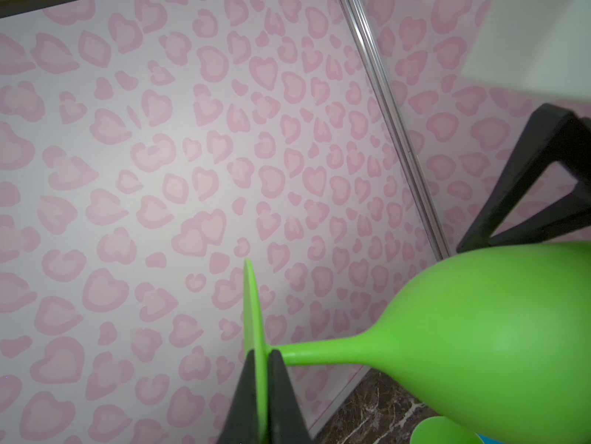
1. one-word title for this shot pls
Goblet
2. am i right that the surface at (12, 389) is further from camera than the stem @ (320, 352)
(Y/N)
Y
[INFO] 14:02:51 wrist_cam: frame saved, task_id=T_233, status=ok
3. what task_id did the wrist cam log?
The task_id is T_233.
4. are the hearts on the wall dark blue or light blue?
neither, they're pink
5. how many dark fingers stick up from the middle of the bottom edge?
There are two.
